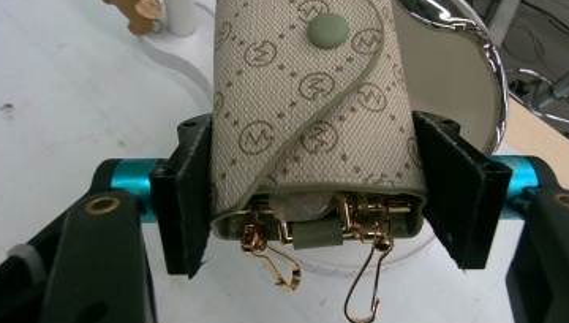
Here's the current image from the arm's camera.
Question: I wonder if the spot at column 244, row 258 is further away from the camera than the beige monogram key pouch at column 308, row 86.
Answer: yes

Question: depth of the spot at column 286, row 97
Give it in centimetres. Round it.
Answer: 9cm

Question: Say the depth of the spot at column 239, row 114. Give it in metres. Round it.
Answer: 0.09m

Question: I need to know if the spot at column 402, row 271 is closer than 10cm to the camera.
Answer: no

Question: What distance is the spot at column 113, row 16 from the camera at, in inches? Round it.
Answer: 10in

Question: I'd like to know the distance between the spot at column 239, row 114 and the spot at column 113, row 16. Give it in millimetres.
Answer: 231mm

